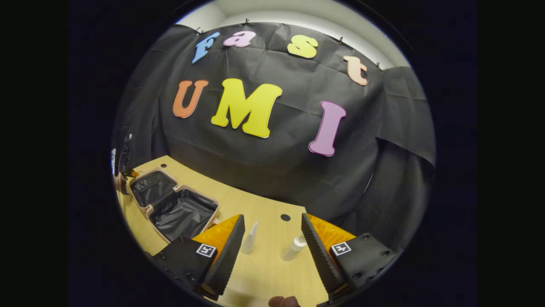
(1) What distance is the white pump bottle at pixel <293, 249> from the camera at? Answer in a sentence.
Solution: I'd estimate 36.5 cm.
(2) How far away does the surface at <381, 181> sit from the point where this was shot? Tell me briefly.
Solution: 68.8 cm or so.
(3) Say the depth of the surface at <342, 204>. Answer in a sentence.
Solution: The depth is 84.3 cm.
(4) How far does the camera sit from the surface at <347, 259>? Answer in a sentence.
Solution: That's 5.3 cm.
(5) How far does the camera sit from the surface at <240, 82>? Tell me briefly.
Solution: Roughly 64.2 cm from the viewpoint.
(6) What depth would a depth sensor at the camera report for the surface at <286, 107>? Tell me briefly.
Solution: Roughly 68.0 cm.
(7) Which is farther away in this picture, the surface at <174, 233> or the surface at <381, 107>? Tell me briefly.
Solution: the surface at <381, 107>
